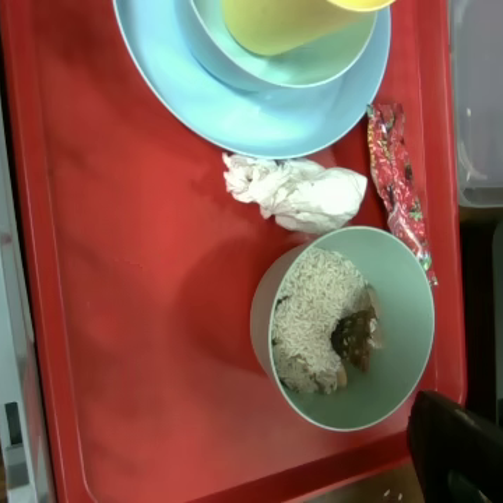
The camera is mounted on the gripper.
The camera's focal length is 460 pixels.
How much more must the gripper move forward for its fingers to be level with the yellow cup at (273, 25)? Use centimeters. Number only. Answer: 19.3
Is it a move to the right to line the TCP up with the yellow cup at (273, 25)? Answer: yes
